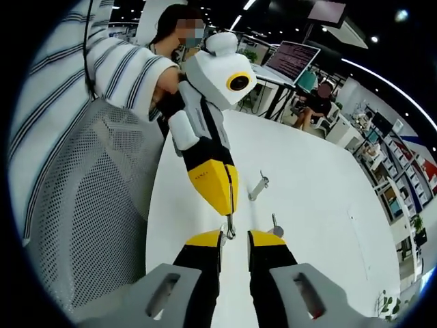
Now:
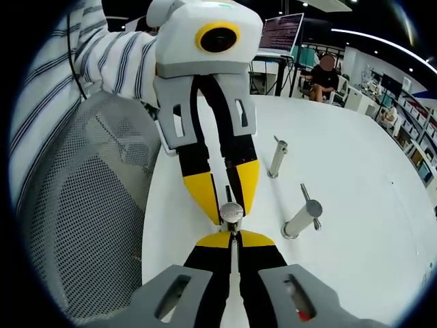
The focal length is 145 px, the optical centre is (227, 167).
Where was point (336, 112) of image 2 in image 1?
[318, 144]
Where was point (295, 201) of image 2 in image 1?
[265, 221]
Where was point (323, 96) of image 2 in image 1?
[311, 119]
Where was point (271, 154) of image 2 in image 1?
[253, 179]
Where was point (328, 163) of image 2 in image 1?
[297, 194]
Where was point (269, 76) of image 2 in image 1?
[266, 89]
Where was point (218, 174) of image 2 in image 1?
hidden
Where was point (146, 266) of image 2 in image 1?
[148, 259]
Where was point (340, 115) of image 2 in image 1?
[321, 148]
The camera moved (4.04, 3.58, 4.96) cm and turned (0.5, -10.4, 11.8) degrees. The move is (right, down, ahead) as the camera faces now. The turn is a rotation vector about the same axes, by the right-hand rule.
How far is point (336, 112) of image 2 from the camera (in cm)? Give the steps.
Same point in image 1: (318, 144)
Lens distortion: too large to triangulate
Depth by eye ≈ 47.1 cm
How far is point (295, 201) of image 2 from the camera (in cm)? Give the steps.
Same point in image 1: (265, 221)
Lens distortion: too large to triangulate
Depth by eye ≈ 19.0 cm
